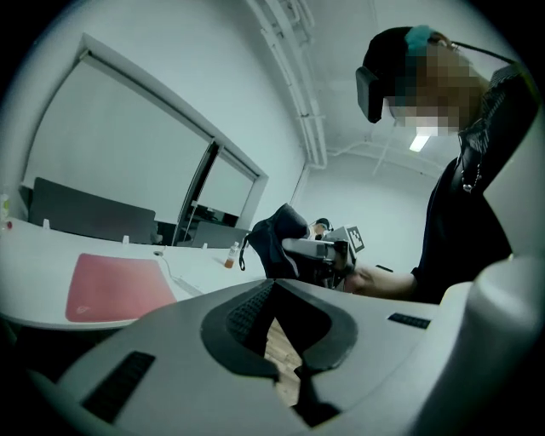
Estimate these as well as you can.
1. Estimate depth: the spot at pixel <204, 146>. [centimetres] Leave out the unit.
93.4
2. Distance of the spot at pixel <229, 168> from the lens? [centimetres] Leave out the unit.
129.1
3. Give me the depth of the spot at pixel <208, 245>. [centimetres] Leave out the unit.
107.0
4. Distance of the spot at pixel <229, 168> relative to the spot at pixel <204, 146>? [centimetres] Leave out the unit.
38.2
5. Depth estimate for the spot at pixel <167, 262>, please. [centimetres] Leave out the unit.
61.5
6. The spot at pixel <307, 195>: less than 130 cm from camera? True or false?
False.
